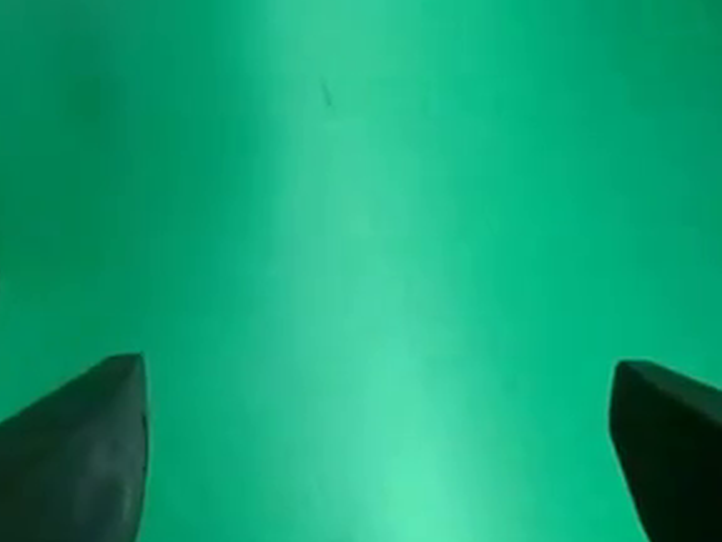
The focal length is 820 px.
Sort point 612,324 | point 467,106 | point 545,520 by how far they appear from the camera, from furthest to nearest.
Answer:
point 467,106 → point 612,324 → point 545,520

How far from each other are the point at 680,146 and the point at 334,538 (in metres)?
0.172

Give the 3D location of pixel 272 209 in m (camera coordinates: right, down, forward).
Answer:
(-0.027, -0.019, 0.245)

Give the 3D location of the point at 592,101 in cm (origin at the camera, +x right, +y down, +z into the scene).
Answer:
(7.8, -5.8, 28.1)

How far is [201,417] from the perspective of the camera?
0.703 ft

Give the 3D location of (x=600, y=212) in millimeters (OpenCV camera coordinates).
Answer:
(75, -19, 261)

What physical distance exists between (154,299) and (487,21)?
156mm

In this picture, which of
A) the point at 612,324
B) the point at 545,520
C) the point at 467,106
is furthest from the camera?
the point at 467,106

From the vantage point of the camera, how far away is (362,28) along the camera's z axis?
0.282 meters

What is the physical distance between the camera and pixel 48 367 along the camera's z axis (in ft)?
0.704

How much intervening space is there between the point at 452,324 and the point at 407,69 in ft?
0.307

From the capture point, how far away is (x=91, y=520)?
0.271 ft

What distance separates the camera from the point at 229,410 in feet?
0.710

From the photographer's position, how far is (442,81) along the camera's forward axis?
0.906ft

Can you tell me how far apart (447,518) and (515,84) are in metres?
0.147

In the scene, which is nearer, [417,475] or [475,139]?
[417,475]

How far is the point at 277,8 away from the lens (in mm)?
282

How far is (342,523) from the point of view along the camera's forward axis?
0.681 feet

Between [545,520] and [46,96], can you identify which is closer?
[545,520]

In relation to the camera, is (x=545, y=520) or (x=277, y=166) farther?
(x=277, y=166)

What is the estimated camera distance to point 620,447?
10.7cm

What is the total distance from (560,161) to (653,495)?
0.599 feet

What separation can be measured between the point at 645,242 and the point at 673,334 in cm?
3.1
